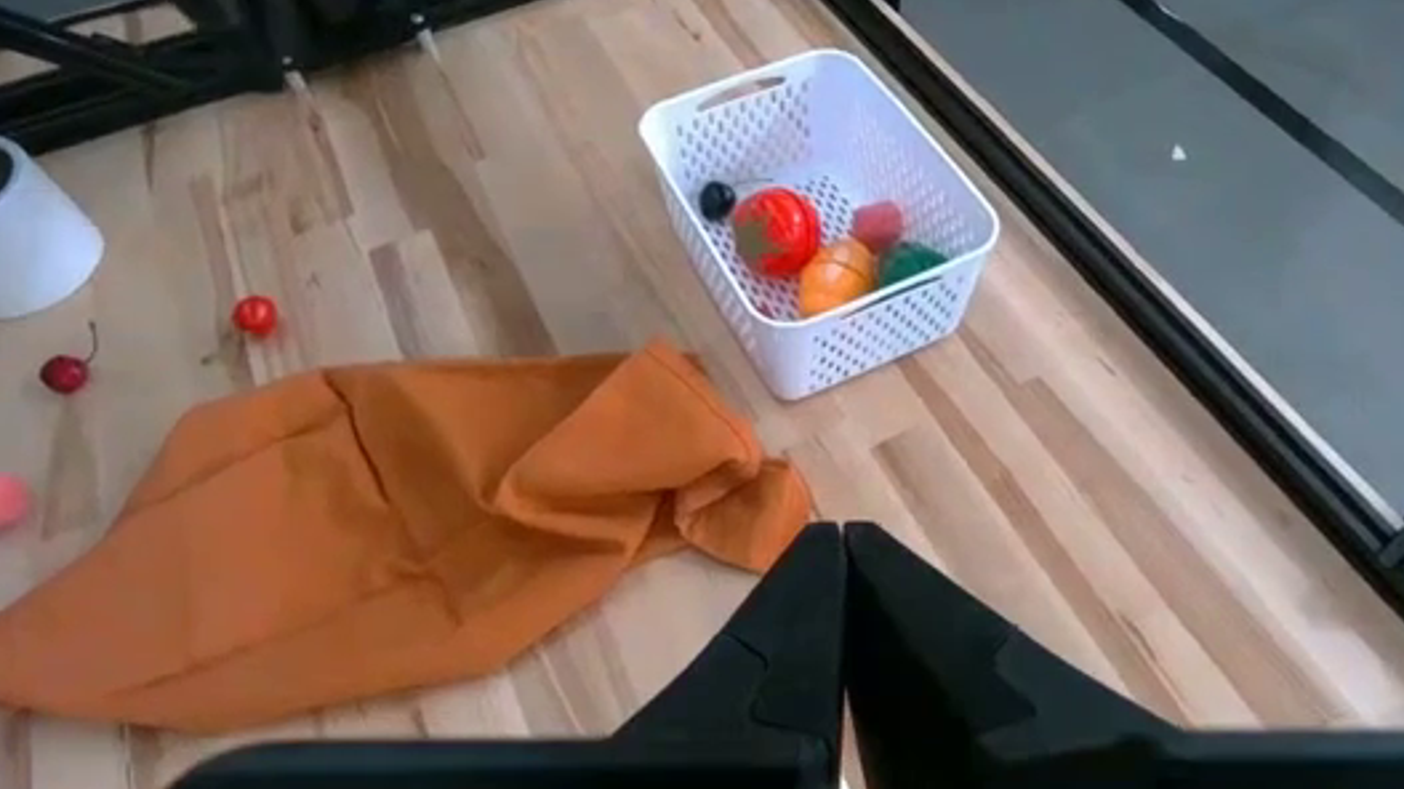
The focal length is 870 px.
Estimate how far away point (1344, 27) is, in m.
2.061
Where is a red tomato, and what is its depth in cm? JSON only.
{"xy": [779, 225], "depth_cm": 51.6}
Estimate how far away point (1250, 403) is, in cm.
48.2
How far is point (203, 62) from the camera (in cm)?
66.6
